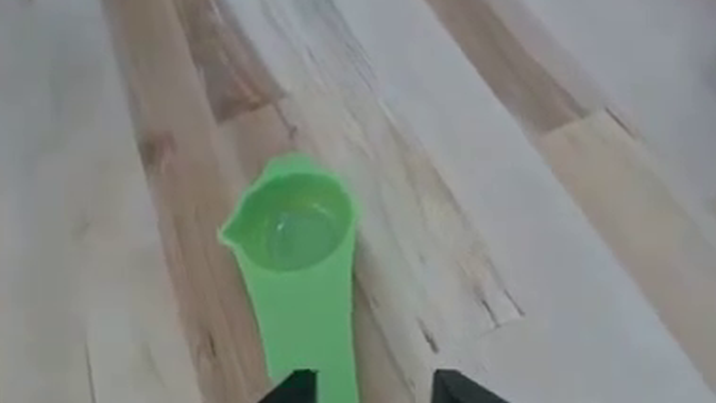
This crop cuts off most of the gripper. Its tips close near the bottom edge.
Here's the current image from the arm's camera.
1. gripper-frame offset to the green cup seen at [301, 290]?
left 1.7 centimetres, down 2.7 centimetres, forward 12.9 centimetres
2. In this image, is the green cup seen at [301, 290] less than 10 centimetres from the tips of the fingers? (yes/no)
no
